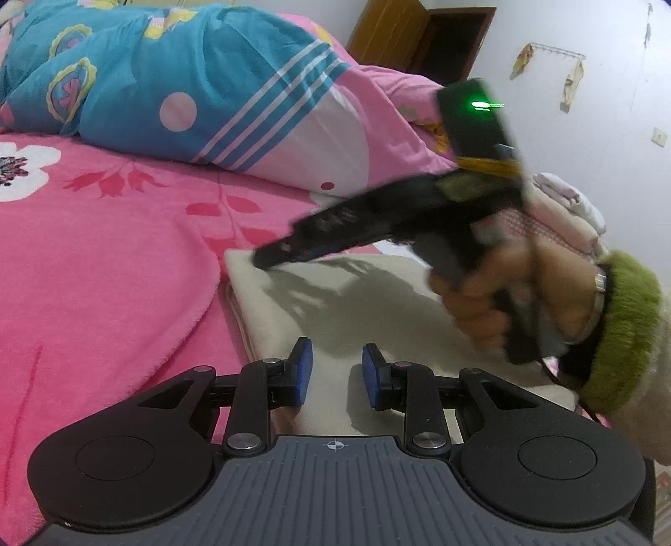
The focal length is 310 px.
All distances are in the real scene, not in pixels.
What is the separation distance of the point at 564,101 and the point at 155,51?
194.9 centimetres

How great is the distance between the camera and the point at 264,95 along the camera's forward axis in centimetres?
37.6

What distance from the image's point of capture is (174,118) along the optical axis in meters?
0.360

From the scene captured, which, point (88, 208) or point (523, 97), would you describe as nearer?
point (88, 208)

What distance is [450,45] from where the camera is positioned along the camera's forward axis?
2.025 meters

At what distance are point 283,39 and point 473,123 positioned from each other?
370 millimetres

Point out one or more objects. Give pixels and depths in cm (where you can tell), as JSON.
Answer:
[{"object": "pink flowered blanket", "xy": [105, 261], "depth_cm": 19.5}, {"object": "green furry cuff", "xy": [625, 331]}, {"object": "folded cream garment", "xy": [356, 302]}]

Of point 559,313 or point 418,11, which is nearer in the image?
point 559,313

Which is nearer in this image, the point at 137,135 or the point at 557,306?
the point at 557,306

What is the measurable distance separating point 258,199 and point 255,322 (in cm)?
30.0

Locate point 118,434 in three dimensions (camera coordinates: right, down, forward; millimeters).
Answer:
(-50, 37, 52)

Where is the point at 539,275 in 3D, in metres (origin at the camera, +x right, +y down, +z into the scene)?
(0.119, 0.000, 0.155)

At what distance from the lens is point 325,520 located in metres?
0.040

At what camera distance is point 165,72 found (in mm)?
328

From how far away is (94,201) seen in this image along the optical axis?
257mm

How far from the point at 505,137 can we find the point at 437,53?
2916 millimetres

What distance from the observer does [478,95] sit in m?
0.135

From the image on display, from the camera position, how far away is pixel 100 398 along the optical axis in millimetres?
107
